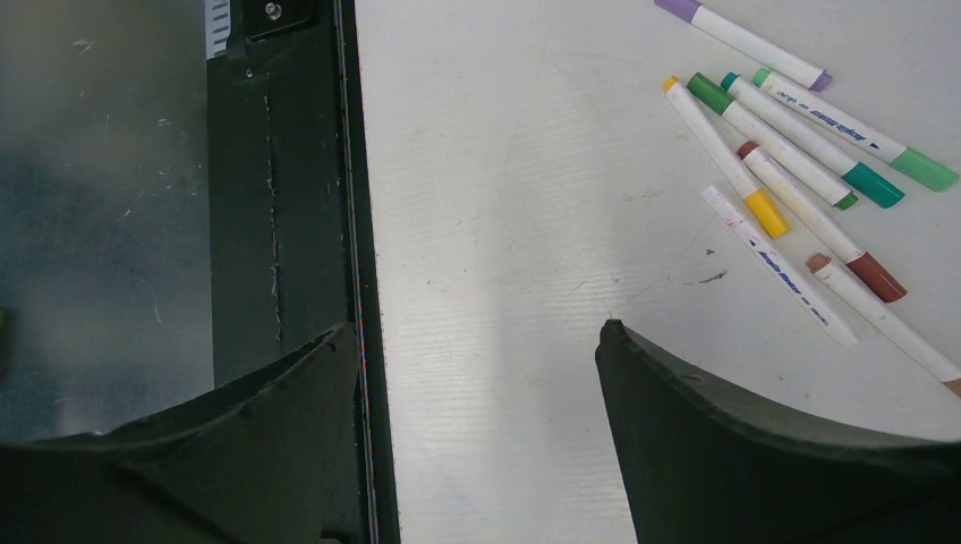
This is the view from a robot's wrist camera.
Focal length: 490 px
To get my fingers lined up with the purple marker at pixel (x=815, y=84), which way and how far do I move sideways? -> My estimate is 204mm to the right.
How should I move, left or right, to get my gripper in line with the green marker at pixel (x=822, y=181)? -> Pretty sure it's right.
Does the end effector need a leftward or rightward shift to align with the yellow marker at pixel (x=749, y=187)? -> My answer: right.
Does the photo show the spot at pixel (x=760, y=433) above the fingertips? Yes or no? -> No.
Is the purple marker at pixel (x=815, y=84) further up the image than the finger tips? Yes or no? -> Yes.
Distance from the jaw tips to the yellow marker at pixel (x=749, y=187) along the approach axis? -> Around 151mm forward.
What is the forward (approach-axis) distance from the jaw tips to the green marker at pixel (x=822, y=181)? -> The green marker at pixel (x=822, y=181): 144mm.
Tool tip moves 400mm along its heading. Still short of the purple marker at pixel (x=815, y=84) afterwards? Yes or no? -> no
